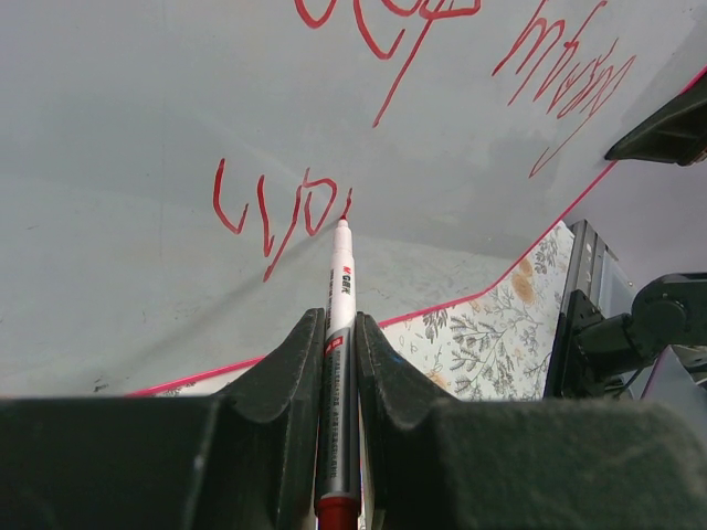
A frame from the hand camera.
Prompt: Which is further off, point 464,375 or point 252,188? Reply in plain English.
Response: It would be point 464,375.

Prompt: Which is further off, point 650,251 or point 82,223? Reply in plain English.
Response: It would be point 650,251.

Prompt: Which is further off, point 253,188 or point 402,295? Reply in plain English.
Response: It would be point 402,295.

Prompt: does the camera sit more than 6.4cm from point 210,165
True or false?
Response: true

Prompt: Could you work out the distance between point 82,223 and point 464,375? Reply in plain English.
Response: I'd say 32.6cm.

Prompt: How far is it from point 252,188 over to point 402,295? Reply in plain English.
Response: I get 18.8cm.

